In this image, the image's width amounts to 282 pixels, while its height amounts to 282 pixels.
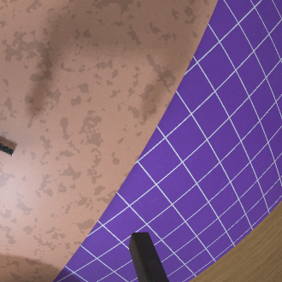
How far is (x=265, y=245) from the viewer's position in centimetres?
173.3

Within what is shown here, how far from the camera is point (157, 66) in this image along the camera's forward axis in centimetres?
17.2

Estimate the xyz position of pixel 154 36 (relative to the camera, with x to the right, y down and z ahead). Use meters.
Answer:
(0.013, -0.072, 0.165)

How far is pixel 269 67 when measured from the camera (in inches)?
8.20

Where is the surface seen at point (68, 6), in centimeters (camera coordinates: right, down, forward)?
(-4.2, -8.8, 14.0)

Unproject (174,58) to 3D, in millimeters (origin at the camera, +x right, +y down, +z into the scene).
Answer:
(26, -58, 174)

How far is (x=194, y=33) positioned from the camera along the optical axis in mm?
173

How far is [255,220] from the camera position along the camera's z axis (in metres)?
0.263

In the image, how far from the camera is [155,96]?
0.583ft

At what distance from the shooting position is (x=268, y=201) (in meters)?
0.261

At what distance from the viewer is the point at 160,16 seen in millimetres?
162

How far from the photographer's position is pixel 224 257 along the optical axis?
159.1 centimetres

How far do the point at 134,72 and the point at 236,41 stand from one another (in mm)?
95
